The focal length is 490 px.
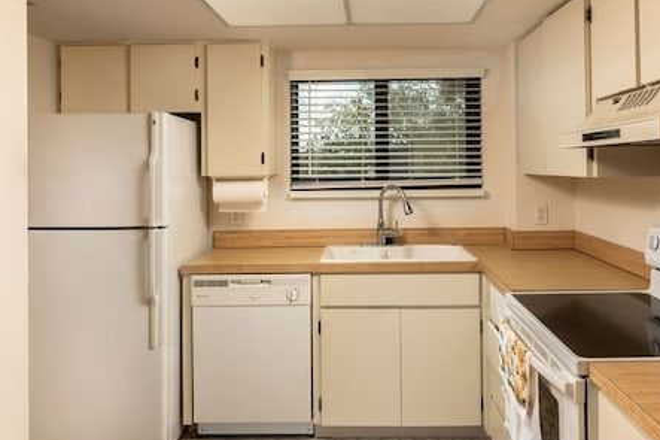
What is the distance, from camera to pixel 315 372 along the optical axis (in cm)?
267

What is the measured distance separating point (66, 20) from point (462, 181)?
2.39 m

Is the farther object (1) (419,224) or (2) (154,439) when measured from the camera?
(1) (419,224)

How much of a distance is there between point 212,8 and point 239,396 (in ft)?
6.39

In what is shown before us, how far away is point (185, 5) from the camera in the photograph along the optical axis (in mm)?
2284

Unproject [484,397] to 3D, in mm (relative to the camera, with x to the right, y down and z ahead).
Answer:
(804, 909, 2534)

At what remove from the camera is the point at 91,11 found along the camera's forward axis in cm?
241

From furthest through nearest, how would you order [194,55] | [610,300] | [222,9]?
[194,55], [222,9], [610,300]

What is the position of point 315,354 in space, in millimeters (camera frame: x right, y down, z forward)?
(-68, 698, 2664)

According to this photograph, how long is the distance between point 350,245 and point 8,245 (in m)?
1.91

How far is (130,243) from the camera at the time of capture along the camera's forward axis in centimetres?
248

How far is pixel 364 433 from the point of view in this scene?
269 centimetres

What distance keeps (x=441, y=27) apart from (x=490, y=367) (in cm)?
179

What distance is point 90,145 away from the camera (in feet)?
8.04

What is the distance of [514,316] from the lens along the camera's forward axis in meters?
1.79

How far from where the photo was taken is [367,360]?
263 centimetres

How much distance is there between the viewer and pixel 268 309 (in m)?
2.65

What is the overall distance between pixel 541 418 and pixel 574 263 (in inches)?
48.2

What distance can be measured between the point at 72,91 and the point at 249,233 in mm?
1330

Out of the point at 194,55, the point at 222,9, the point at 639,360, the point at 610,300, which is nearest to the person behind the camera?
the point at 639,360

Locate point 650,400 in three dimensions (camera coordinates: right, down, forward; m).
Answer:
(0.70, 0.39, 1.04)

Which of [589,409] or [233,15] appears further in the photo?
[233,15]
